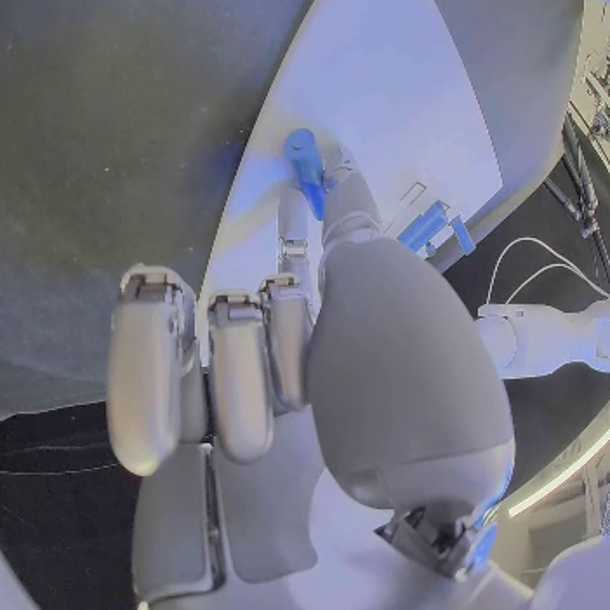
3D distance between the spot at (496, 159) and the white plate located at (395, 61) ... 21.4 cm
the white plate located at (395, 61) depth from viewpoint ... 7.4 cm
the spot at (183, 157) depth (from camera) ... 8.3 cm
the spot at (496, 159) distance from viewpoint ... 18.5 cm
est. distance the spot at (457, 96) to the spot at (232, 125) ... 13.3 cm
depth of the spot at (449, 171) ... 16.7 cm
